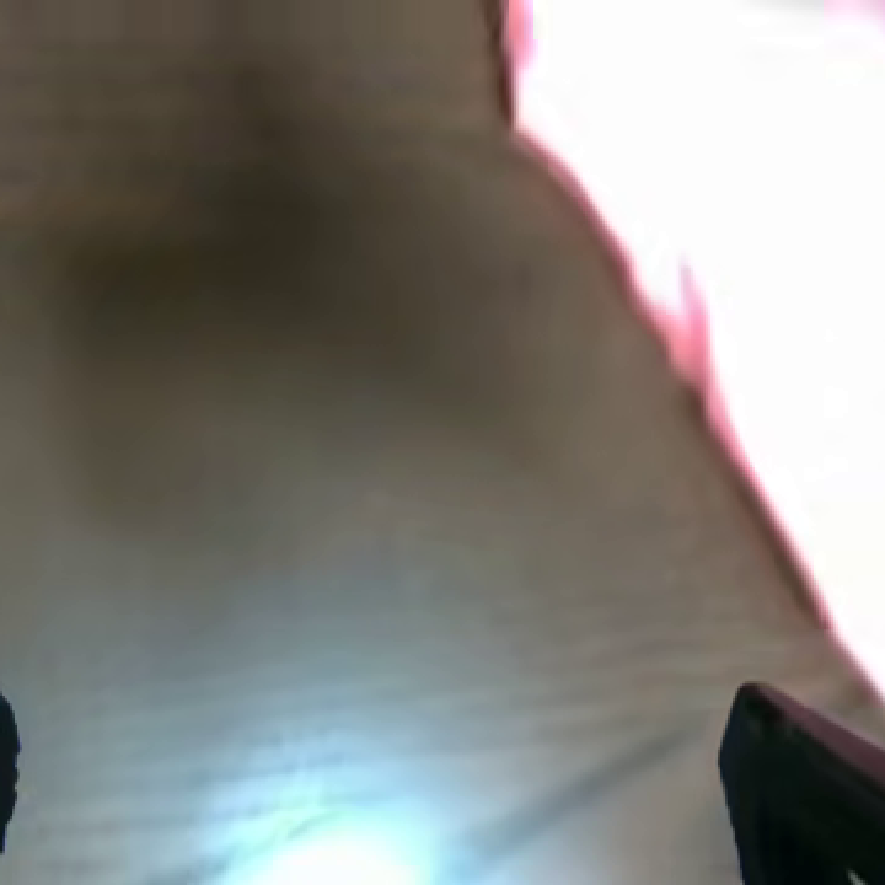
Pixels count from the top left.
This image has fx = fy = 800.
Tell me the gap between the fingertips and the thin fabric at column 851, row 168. It measures 10.6 in.
